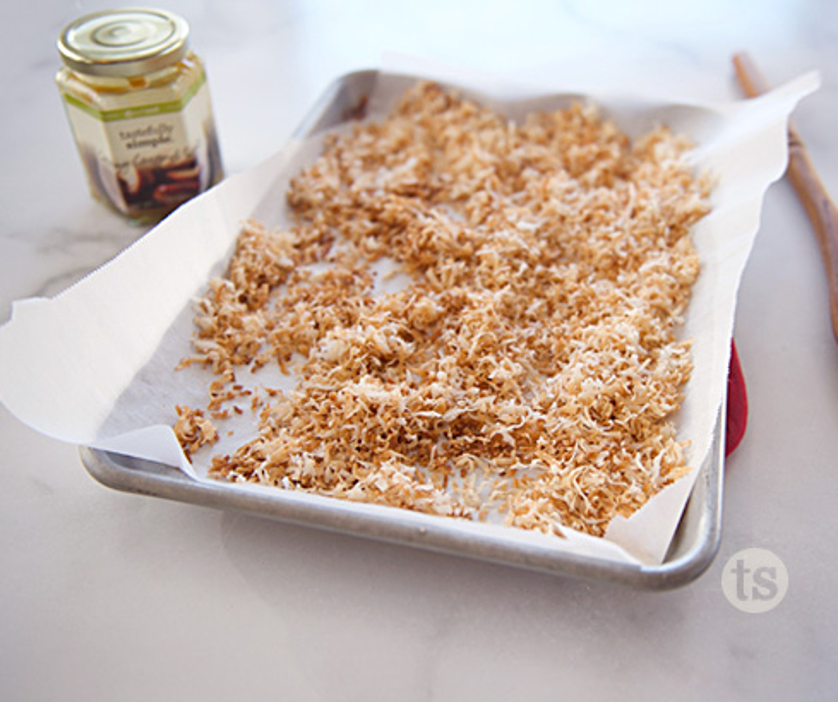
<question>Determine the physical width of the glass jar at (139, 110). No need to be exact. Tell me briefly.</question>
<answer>7 cm wide.</answer>
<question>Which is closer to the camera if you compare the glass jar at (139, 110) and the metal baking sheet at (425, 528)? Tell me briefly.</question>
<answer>the metal baking sheet</answer>
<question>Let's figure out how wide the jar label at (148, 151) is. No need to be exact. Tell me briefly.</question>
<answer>It measures about 7 cm.</answer>
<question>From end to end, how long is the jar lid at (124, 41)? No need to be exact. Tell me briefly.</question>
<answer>About 6 cm, I think.</answer>
